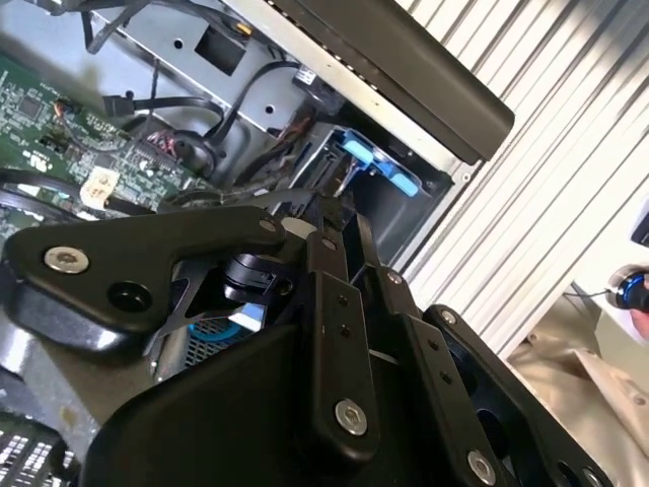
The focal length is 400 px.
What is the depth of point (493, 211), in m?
0.410
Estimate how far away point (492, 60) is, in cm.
35.9
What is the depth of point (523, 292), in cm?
45.2
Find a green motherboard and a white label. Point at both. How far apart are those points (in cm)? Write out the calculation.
Green motherboard: pixel (37, 144), depth ≈ 29.5 cm
White label: pixel (99, 185), depth ≈ 20.5 cm
Gap in the image plane ≈ 10.7 cm
Depth gap = 29.5 − 20.5 = 9.0 cm
Straight-line distance = √(gap in the image plane² + depth gap²) = √(10.7² + 9.0²) = 14.0 cm
